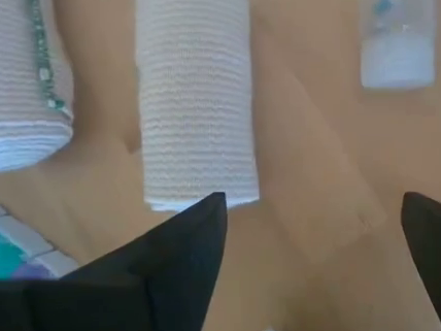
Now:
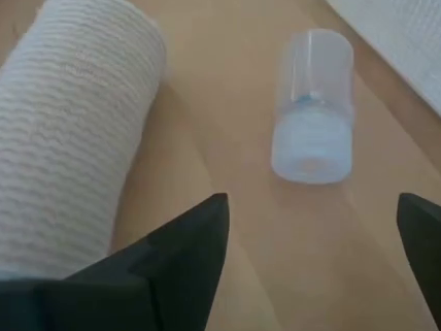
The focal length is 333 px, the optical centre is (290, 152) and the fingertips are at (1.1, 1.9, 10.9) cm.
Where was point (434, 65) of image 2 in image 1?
out of view
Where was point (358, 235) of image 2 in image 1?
out of view
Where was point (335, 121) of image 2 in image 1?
[417, 42]
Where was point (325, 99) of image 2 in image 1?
[407, 23]
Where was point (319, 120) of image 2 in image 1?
[402, 44]
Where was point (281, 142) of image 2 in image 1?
[368, 64]
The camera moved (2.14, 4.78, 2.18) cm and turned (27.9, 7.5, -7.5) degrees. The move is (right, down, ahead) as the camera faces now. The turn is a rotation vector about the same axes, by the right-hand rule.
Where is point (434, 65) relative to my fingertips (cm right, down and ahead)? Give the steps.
Match in image 1: out of view, so can't triangulate
Depth ≈ 16.6 cm
Right of the camera = (x - centre x) × depth / focal length = (434 - 290) × 16.6 / 333 = 7.2 cm
Down from the camera = (y - centre y) × depth / focal length = (65 - 152) × 16.6 / 333 = -4.3 cm
Offset = (right, down, depth) - fingertips = (7.2, -4.3, 16.6) - (1.1, 1.9, 10.9) = (6.1, -6.2, 5.7) cm
Between the fingers? no
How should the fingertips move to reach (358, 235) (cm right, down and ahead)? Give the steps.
Match in image 1: out of view, so can't triangulate
Depth ≈ 14.0 cm
Right of the camera = (x - centre x) × depth / focal length = (358 - 290) × 14.0 / 333 = 2.9 cm
Down from the camera = (y - centre y) × depth / focal length = (235 - 152) × 14.0 / 333 = 3.5 cm
Offset = (right, down, depth) - fingertips = (2.9, 3.5, 14.0) - (1.1, 1.9, 10.9) = (1.8, 1.6, 3.1) cm
Between the fingers? no
